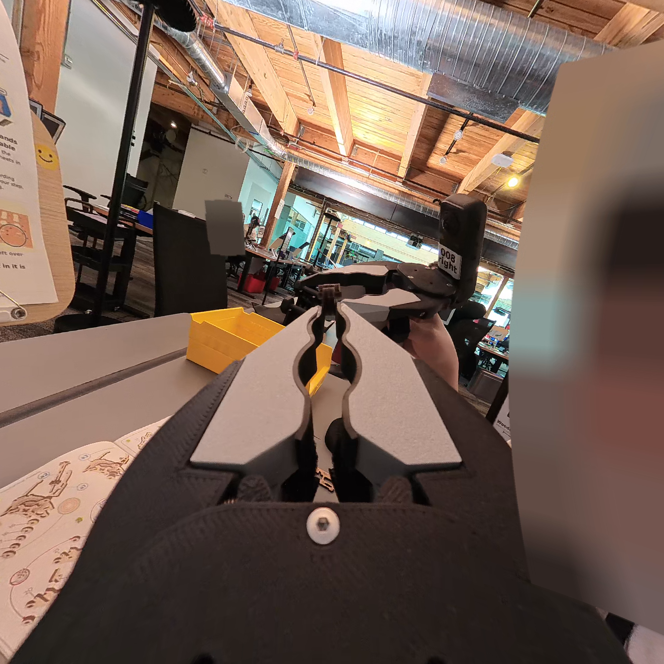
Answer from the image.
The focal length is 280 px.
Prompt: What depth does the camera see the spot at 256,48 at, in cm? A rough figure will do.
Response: ~387 centimetres.

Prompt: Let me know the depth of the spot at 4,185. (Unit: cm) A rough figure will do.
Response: ~28 centimetres.

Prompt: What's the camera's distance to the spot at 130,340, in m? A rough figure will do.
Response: ~0.59 metres.

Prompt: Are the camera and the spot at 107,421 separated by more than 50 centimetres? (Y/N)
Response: N.

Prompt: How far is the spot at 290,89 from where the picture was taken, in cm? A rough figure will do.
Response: ~490 centimetres.

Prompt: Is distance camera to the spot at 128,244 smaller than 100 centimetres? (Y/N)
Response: N.

